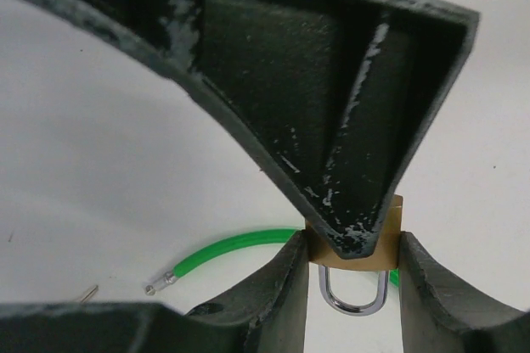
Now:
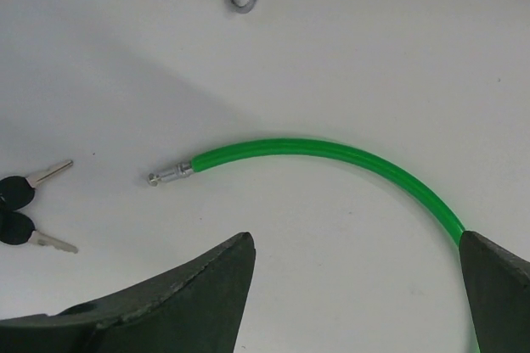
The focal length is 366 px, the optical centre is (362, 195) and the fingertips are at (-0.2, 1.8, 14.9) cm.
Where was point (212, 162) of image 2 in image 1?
[190, 266]
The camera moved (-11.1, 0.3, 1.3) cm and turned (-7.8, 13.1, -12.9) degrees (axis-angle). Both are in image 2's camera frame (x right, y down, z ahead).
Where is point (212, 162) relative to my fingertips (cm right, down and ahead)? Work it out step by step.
In image 1: (190, 266)
Lens distortion: small
Corrected for the turn = (190, 266) rotated by (7.8, -13.1, 12.9) degrees = (68, 167)
Shift in x = 68 - 212 = -144 px
Pixels from centre = 68 - 362 = -294 px
Depth = (focal length × move right - pixels from centre × move ahead) / shift = (366 × (-11.1) - (-294) × 1.3) / (-144) = (-4062.6 - (-382.2)) / (-144) = -3680.4 / (-144) = 25.6 cm
Right of the camera = (x - centre x) × depth / focal length = (212 - 362) × 25.6 / 366 = -10.5 cm
Down from the camera = (y - centre y) × depth / focal length = (162 - 195) × 25.6 / 366 = -2.3 cm
Offset = (right, down, depth) - fingertips = (-10.5, -2.3, 25.6) - (-0.2, 1.8, 14.9) = (-10.3, -4.1, 10.7) cm
Between the fingers? no
